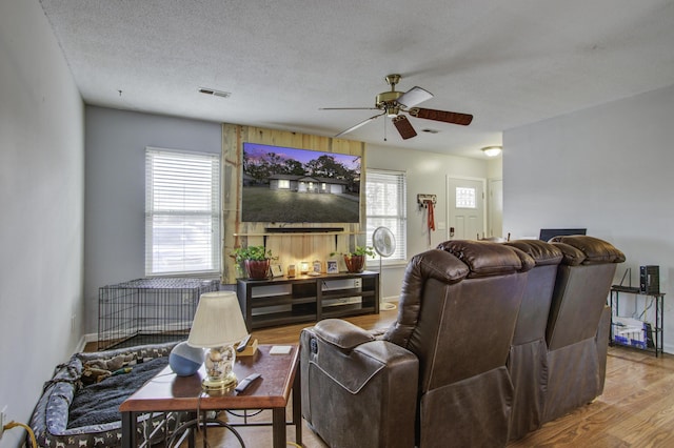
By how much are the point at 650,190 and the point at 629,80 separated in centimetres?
114

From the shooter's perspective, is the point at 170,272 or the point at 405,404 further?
the point at 170,272

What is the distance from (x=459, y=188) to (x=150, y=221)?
5269mm

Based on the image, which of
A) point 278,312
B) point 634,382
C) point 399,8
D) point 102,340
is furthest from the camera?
point 278,312

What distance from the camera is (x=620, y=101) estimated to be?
3.93 metres

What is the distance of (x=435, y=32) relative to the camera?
253 centimetres

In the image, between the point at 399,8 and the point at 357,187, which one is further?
the point at 357,187

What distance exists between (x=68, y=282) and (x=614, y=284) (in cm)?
543

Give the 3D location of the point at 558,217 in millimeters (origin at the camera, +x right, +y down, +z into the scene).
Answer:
(2782, -86, 4547)

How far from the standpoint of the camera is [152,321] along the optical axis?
4207 millimetres

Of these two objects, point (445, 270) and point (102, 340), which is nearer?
point (445, 270)

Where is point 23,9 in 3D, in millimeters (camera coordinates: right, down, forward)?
(-1671, -1143, 1933)

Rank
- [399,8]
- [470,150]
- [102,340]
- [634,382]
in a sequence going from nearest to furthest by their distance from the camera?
[399,8] < [634,382] < [102,340] < [470,150]

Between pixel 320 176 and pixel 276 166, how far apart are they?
27.0 inches

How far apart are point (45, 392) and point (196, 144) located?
3.09 meters

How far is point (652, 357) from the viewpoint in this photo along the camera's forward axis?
344 centimetres

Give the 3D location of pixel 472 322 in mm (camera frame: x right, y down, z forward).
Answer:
(614, 446, 1643)

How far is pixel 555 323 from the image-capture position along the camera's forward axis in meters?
2.12

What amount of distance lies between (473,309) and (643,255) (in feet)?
10.8

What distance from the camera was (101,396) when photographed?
2.37 metres

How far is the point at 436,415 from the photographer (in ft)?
5.35

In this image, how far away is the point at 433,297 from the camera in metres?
1.57

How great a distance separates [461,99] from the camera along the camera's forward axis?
387 cm
